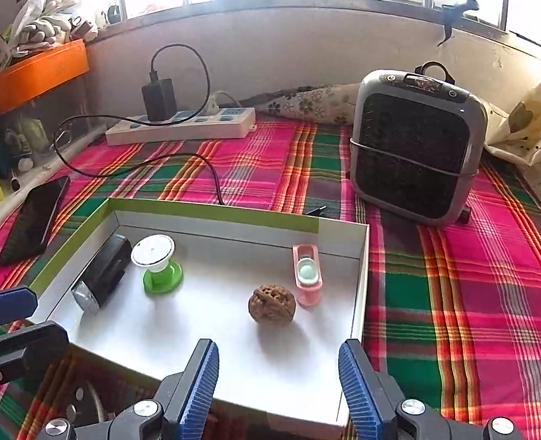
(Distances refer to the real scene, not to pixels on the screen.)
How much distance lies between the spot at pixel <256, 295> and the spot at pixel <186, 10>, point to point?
Around 21.2 inches, point to point.
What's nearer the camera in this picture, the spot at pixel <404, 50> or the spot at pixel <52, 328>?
Closer: the spot at pixel <52, 328>
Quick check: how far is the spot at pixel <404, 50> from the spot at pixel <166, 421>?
Estimated: 21.9 inches.
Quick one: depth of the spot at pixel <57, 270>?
It's about 8.7 inches away.
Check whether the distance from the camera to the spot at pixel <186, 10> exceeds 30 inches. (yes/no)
no
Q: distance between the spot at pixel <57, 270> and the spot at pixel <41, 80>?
About 16.6 inches, straight-line.
